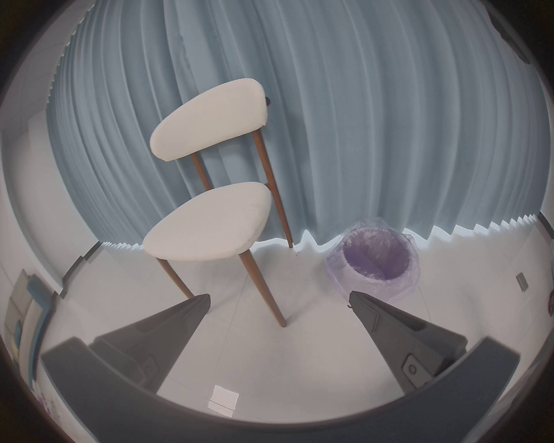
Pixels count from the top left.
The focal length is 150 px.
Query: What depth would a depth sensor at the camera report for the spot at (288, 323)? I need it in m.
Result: 0.505 m.
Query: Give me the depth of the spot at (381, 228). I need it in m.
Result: 0.466 m.
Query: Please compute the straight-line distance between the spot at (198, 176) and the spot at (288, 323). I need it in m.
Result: 0.746 m.
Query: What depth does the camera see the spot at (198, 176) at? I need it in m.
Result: 0.637 m.
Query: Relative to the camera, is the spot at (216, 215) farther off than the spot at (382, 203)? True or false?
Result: False.
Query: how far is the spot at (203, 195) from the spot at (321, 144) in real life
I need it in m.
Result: 0.477 m.
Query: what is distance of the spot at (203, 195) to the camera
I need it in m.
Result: 0.534 m.
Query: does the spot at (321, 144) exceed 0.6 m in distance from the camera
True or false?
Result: False.
